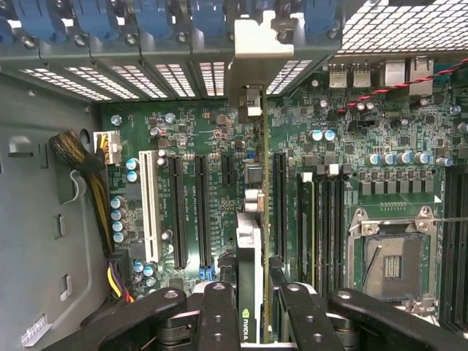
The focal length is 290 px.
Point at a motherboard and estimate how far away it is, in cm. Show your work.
Location: (363, 175)
Edges: (108, 177), (452, 200)
Size in pixels = √((452 - 108)² + (200 - 177)²) = 345 px
Physical size ≈ 28.1 cm
Depth = focal length · physical size / size in pixels = 290 · 28.1 / 345 = 23.6 cm
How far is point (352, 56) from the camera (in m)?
0.193
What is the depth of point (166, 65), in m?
0.132
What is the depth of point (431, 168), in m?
0.235
